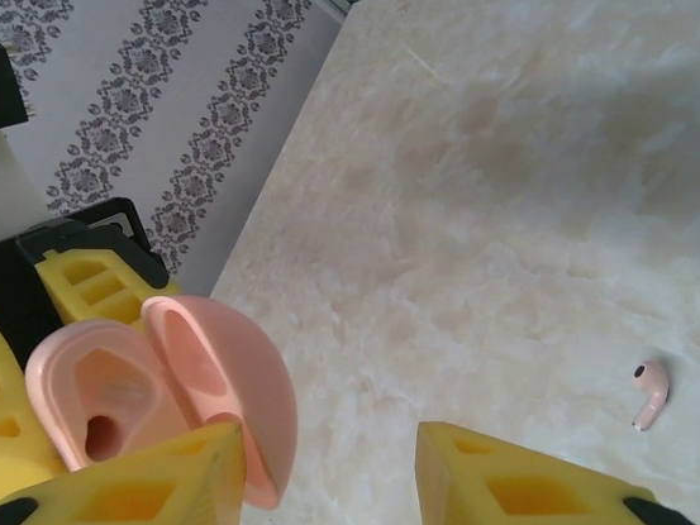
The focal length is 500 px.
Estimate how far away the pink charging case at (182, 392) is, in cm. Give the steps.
Actual size: about 5.1 cm
Endpoints: (28, 362), (295, 415)
Size in the image = sqrt((295 - 28)^2 + (415 - 362)^2) = 272 px
Depth = focal length * actual size / size in the image = 500 * 5.1 / 272 = 9.4 cm
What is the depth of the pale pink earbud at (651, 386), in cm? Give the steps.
Actual size: about 3.0 cm
Endpoints: (651, 361), (651, 424)
Size in the image = 424 - 361 = 63 px
Depth = focal length * actual size / size in the image = 500 * 3.0 / 63 = 23.8 cm
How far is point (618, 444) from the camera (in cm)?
24.2
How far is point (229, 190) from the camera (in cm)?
75.8
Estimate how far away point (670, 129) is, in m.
0.28
